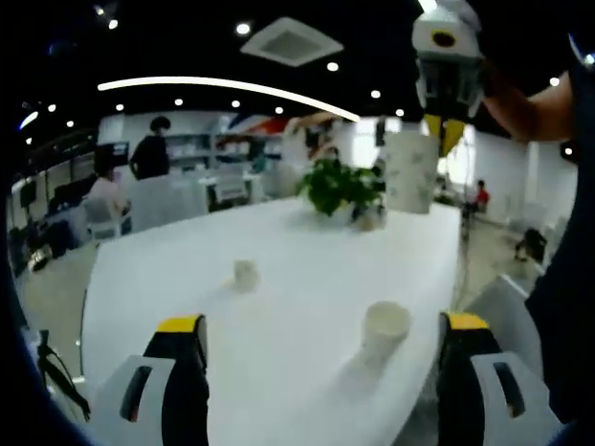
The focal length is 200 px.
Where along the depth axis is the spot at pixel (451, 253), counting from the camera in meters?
0.64

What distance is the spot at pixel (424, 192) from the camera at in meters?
0.17

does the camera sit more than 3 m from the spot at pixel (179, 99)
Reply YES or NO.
YES

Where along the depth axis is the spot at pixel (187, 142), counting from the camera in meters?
4.27

